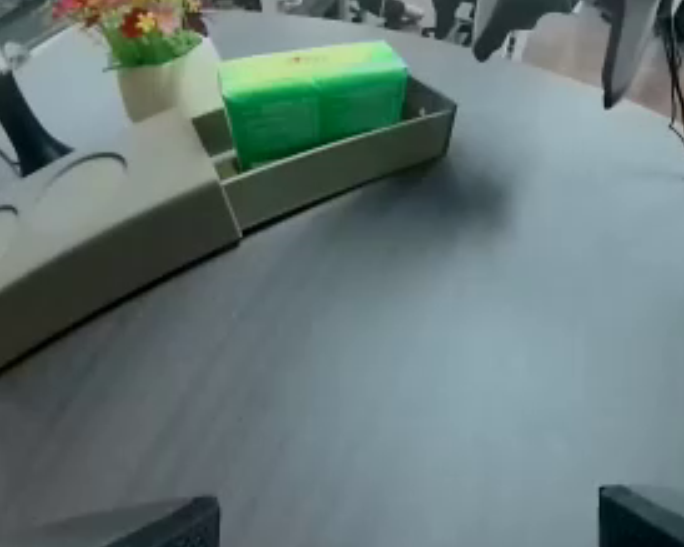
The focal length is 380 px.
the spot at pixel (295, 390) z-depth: 212 mm
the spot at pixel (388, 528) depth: 165 mm
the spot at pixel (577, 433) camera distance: 180 mm
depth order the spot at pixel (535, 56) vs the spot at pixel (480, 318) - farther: The spot at pixel (535, 56)
